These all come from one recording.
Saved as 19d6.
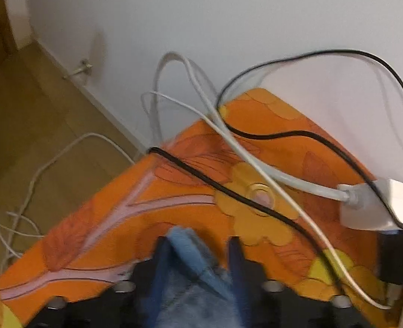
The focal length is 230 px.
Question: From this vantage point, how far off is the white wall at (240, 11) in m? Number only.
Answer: 0.171

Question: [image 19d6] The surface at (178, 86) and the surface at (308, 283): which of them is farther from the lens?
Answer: surface at (178, 86)

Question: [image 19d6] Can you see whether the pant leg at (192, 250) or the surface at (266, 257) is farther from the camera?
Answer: surface at (266, 257)

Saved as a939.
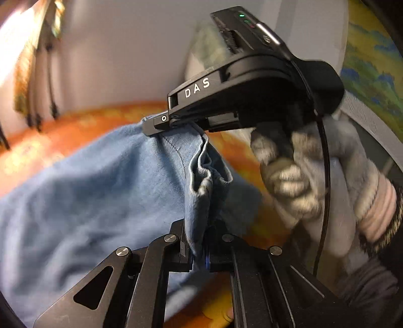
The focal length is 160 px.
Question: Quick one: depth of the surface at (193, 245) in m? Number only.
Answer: 0.075

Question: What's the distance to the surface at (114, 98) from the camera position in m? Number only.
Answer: 0.479

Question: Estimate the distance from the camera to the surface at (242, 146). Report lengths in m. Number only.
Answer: 0.451

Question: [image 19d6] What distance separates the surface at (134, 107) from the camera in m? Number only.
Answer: 0.426

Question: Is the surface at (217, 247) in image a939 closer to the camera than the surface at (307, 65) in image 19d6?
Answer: yes

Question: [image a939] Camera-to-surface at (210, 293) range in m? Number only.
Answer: 0.126

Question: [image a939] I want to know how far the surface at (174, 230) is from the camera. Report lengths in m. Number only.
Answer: 0.084

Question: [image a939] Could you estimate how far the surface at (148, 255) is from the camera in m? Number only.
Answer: 0.062

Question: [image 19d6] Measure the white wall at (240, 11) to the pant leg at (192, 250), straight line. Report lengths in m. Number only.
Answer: 0.195

